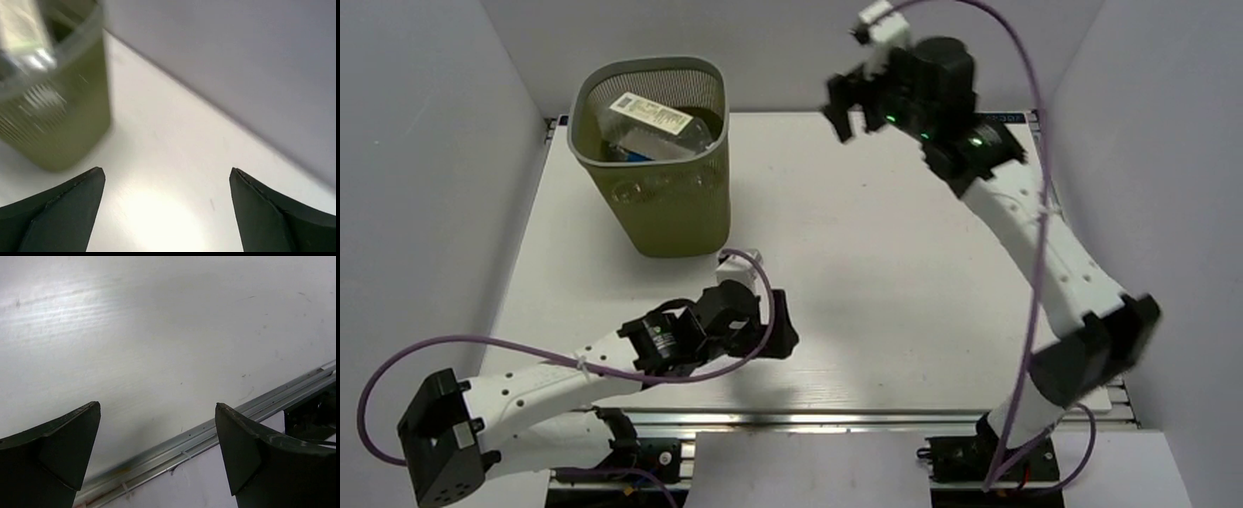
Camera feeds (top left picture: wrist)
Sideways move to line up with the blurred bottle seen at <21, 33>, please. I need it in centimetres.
Close to 19.5cm to the left.

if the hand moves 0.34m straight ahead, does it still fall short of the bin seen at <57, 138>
no

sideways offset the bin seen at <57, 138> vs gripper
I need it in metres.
Roughly 0.189m to the left.

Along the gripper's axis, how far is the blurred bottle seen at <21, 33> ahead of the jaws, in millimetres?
That'd be 218mm.

